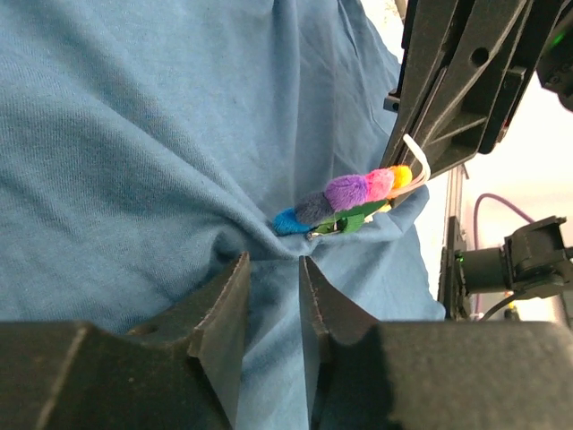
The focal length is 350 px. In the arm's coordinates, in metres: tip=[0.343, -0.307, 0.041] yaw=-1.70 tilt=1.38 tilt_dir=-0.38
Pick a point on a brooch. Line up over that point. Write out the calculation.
Brooch: at (348, 197)
Spot straight below the gripper: (242, 270)
Offset right in the image ≈ 0.011 m
Offset up in the image ≈ 0.026 m
Image right, in the arm's axes = (cos(yaw), sin(yaw)) = (cos(-1.70), sin(-1.70)) = (-0.129, -0.992)
Image up, in the arm's axes = (-sin(yaw), cos(yaw)) = (0.992, -0.129)
Move = offset right × image right + offset up × image up = 0.011 × (-0.129, -0.992) + 0.026 × (0.992, -0.129) = (0.024, -0.014) m
Target = tip + move = (0.343, -0.307) + (0.024, -0.014) = (0.367, -0.321) m
Length of the move = √(0.024² + (-0.014)²) = 0.028 m
Lined up before moving (within 0.02 m)? 0.028 ≥ 0.02, so no
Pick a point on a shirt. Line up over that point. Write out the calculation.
Shirt: at (133, 134)
Spot straight below the gripper: (242, 270)
Offset right in the image ≈ -0.061 m
Offset up in the image ≈ 0.037 m
Image right, in the arm's axes = (cos(yaw), sin(yaw)) = (cos(-1.70), sin(-1.70)) = (-0.129, -0.992)
Image up, in the arm's axes = (-sin(yaw), cos(yaw)) = (0.992, -0.129)
Move = offset right × image right + offset up × image up = -0.061 × (-0.129, -0.992) + 0.037 × (0.992, -0.129) = (0.045, 0.056) m
Target = tip + move = (0.343, -0.307) + (0.045, 0.056) = (0.388, -0.251) m
Length of the move = √(0.045² + 0.056²) = 0.072 m
Lined up before moving (within 0.02 m)? 0.072 ≥ 0.02, so no
